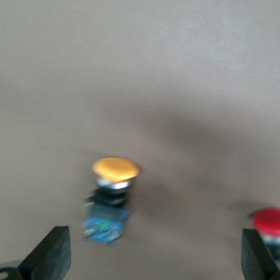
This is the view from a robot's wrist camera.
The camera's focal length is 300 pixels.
From this vantage point, how far off is the orange-yellow-capped button at (x=111, y=196)?
Answer: ~11.4 inches.
Estimate how far from the lens the spot at (x=272, y=159) is.
Answer: ~10.8 inches.
Estimate the camera's range to the spot at (x=53, y=14).
Answer: ~11.4 inches.
How far back from the lens is the spot at (x=100, y=23)?
Answer: ~11.1 inches.
What's nearer the camera in this picture, the spot at (x=133, y=234) or the spot at (x=247, y=159)?
Answer: The spot at (x=247, y=159).
Guess how far the spot at (x=37, y=39) is from the lens.
Answer: ~11.7 inches.
Would the spot at (x=255, y=84) be more than 5 inches from the camera in this shot? True or false?
Answer: True.
